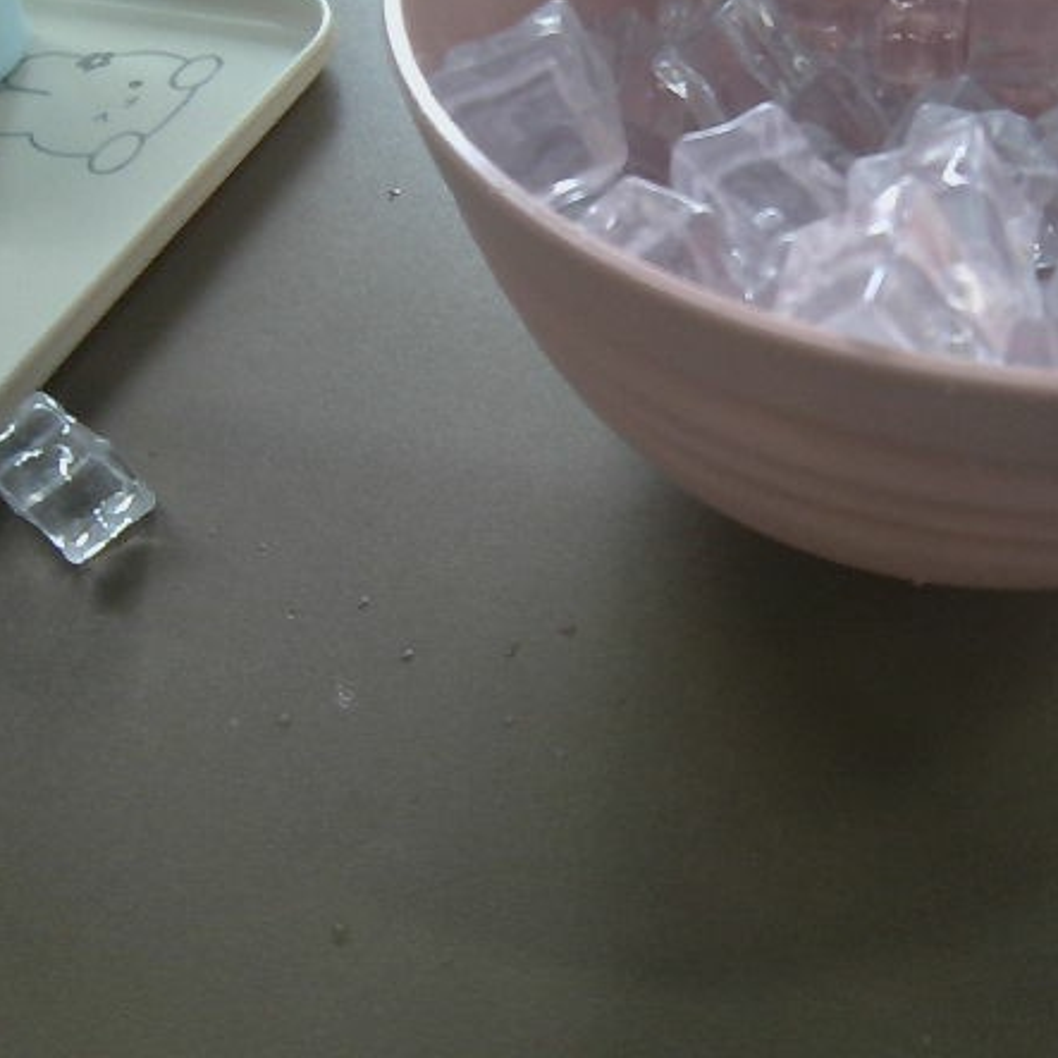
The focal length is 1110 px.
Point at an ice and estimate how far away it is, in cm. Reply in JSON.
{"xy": [58, 474], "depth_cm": 22.6}
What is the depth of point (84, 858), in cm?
18.3
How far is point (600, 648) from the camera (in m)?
0.21
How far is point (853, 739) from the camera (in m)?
0.19
